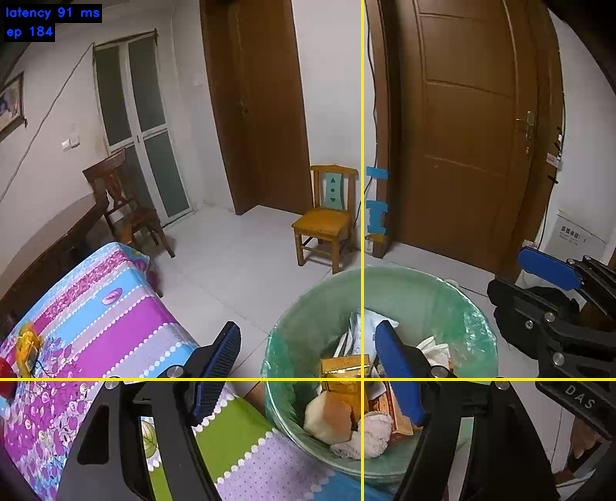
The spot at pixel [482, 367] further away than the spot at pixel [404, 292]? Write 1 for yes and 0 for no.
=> 0
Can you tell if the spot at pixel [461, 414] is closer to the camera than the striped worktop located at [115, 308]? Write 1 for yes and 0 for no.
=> 1
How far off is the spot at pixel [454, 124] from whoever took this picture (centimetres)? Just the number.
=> 86.7
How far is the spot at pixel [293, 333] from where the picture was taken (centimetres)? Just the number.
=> 25.0
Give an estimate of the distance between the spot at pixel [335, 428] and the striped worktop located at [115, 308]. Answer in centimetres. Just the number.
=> 33.3
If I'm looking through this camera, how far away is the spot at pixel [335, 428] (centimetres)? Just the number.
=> 17.3
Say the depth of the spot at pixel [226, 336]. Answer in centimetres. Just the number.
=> 9.3
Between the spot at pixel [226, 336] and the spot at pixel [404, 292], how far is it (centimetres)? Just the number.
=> 25.8
